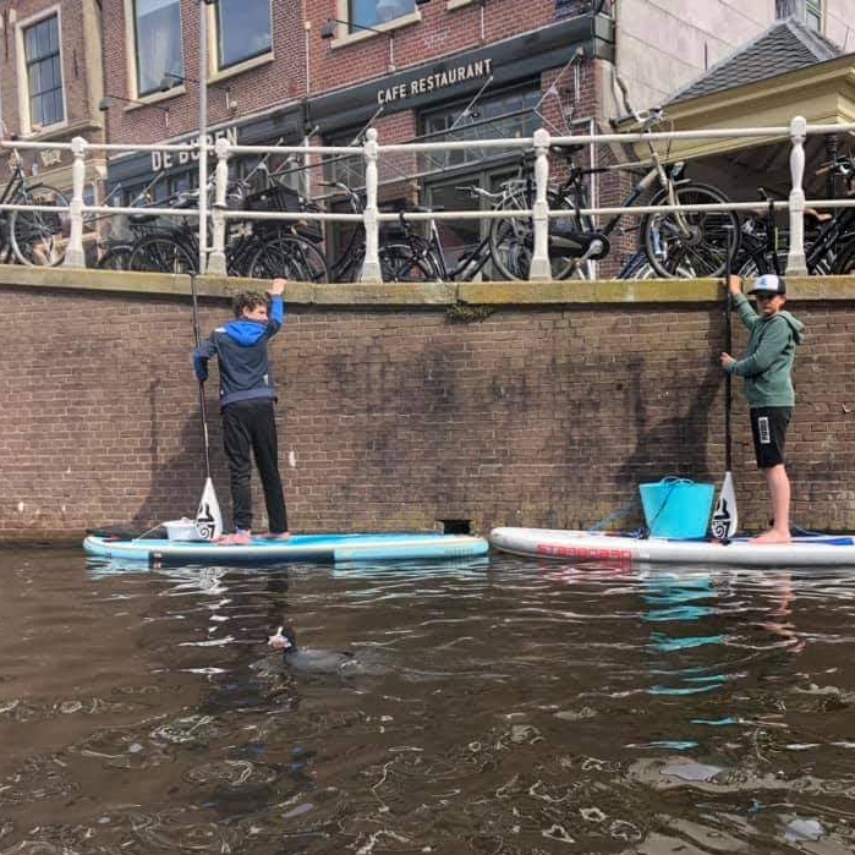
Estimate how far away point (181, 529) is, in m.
7.840
